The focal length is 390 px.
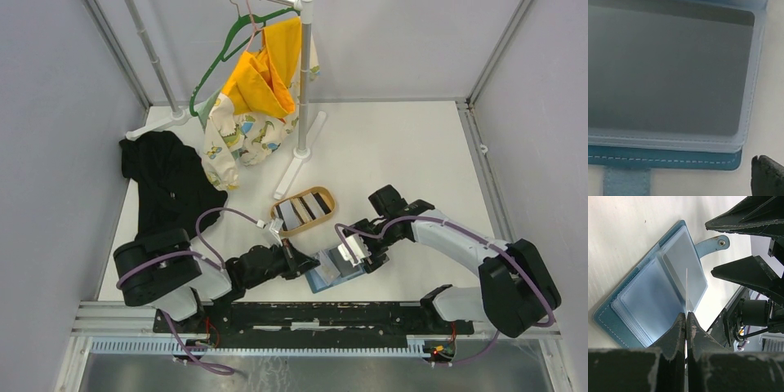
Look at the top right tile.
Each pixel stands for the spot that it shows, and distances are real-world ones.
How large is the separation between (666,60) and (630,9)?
25 mm

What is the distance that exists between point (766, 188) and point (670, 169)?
6.5 centimetres

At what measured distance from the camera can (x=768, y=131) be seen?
195mm

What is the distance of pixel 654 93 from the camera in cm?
16.1

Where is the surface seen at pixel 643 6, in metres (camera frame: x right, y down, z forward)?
(-0.017, -0.036, 0.155)

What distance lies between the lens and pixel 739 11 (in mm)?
166

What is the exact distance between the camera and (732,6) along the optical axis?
0.165 meters

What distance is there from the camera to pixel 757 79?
0.174m

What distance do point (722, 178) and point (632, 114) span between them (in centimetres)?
6.0

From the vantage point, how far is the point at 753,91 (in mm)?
174

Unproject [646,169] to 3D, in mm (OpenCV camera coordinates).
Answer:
(-18, 32, 173)

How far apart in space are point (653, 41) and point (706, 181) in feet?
0.243

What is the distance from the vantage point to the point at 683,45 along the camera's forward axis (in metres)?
0.162

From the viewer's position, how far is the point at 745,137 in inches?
7.01

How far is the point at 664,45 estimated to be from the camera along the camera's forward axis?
0.522ft

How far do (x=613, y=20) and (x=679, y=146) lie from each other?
5.9 centimetres

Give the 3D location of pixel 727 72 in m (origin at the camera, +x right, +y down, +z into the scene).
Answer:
(0.017, -0.010, 0.169)
